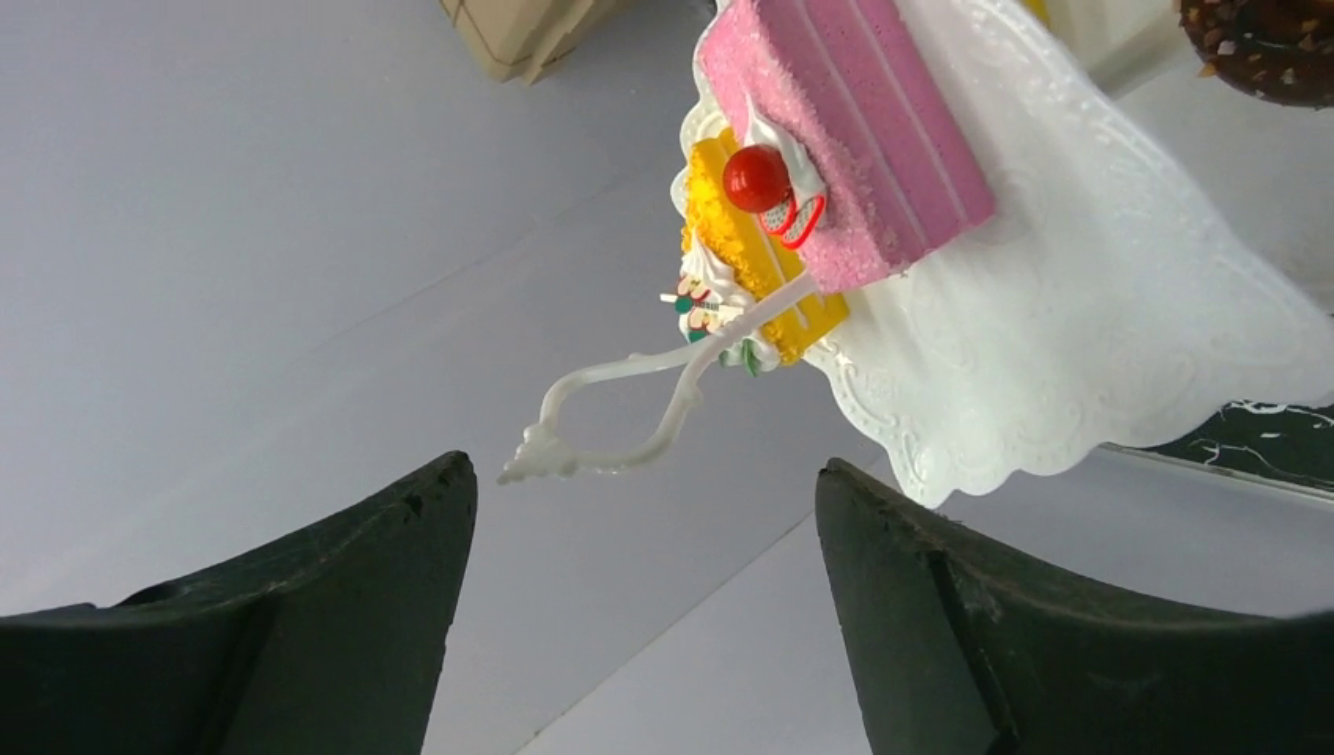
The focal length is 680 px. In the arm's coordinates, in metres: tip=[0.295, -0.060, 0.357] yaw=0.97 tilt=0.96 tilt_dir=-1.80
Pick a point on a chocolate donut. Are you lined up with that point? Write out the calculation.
Chocolate donut: pixel (1262, 40)
Spot straight below the gripper: (931, 255)
Error right in the picture ≈ 0.010 m
Error up in the picture ≈ 0.019 m
Picture right, in the arm's axes = (cos(yaw), sin(yaw)) = (cos(0.97), sin(0.97)) = (0.565, 0.825)
Picture up, in the arm's axes = (-sin(yaw), cos(yaw)) = (-0.825, 0.565)
Move = error right * picture right + error up * picture up = 0.010 * (0.565, 0.825) + 0.019 * (-0.825, 0.565) = (-0.010, 0.019) m
Target = tip + move = (0.295, -0.060) + (-0.010, 0.019) = (0.285, -0.041) m
Distance to move = sqrt((-0.010)^2 + 0.019^2) = 0.021 m
Lined up (within 0.02 m)? 0.021 >= 0.02, so no
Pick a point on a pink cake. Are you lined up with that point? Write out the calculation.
Pink cake: pixel (798, 55)
Spot straight below the gripper: (931, 255)
Error right in the picture ≈ -0.036 m
Error up in the picture ≈ 0.048 m
Picture right, in the arm's axes = (cos(yaw), sin(yaw)) = (cos(0.97), sin(0.97)) = (0.565, 0.825)
Picture up, in the arm's axes = (-sin(yaw), cos(yaw)) = (-0.825, 0.565)
Move = error right * picture right + error up * picture up = -0.036 * (0.565, 0.825) + 0.048 * (-0.825, 0.565) = (-0.060, -0.003) m
Target = tip + move = (0.295, -0.060) + (-0.060, -0.003) = (0.235, -0.063) m
Distance to move = sqrt((-0.060)^2 + (-0.003)^2) = 0.060 m
Lined up (within 0.02 m)? 0.060 >= 0.02, so no
